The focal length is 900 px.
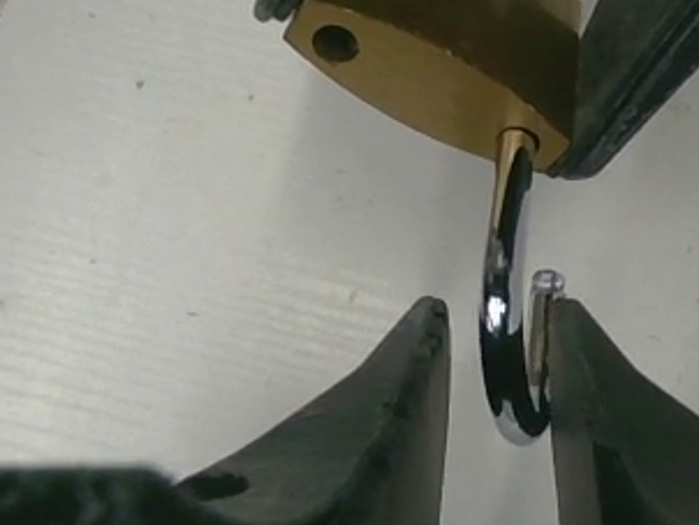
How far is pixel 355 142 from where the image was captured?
0.824ft

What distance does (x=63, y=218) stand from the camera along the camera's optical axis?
0.810ft

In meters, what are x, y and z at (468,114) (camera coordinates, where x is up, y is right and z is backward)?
(0.024, 0.019, -0.143)

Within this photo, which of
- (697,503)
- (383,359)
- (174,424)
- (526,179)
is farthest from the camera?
(174,424)

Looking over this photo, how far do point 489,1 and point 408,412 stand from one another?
2.95 inches

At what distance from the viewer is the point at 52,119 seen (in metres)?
0.251

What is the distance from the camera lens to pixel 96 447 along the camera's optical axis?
0.779 ft

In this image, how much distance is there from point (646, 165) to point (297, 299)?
0.348 ft

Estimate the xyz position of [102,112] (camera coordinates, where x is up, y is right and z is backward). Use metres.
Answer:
(0.040, -0.064, -0.252)

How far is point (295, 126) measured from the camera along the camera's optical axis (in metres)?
0.252

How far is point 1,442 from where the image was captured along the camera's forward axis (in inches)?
9.36

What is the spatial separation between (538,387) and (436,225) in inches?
4.45

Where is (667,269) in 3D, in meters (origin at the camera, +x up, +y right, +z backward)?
(-0.002, 0.090, -0.246)

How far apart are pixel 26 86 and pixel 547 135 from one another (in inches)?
6.39

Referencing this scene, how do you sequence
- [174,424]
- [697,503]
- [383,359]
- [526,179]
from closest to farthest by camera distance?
[697,503]
[383,359]
[526,179]
[174,424]

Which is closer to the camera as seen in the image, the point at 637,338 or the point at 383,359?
the point at 383,359

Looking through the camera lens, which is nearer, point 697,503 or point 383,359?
point 697,503

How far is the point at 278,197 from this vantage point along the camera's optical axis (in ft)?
0.815

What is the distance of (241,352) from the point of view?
24.2cm

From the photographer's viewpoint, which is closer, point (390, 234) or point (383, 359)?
point (383, 359)

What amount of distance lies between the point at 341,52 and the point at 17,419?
0.472 ft

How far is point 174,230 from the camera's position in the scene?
0.247 metres

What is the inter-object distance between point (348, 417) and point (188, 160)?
16.5 cm
